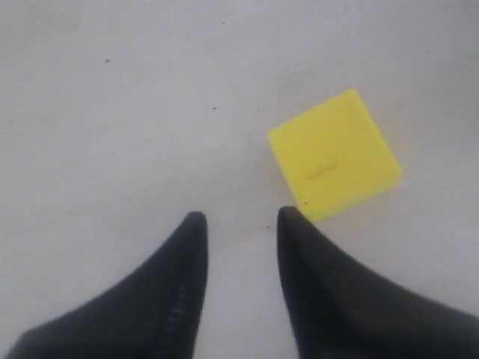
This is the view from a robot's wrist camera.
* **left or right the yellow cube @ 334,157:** right
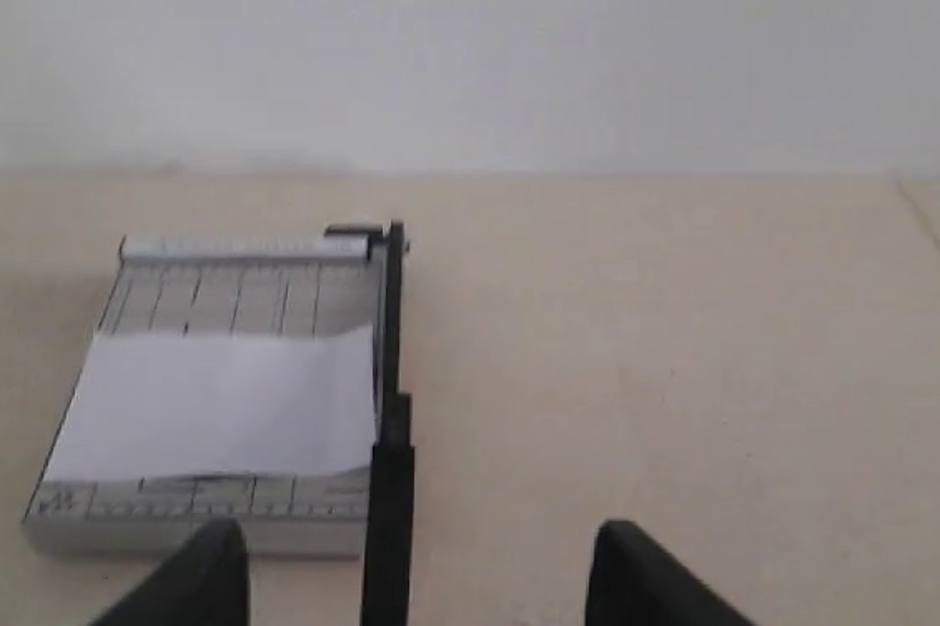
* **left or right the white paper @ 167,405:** left
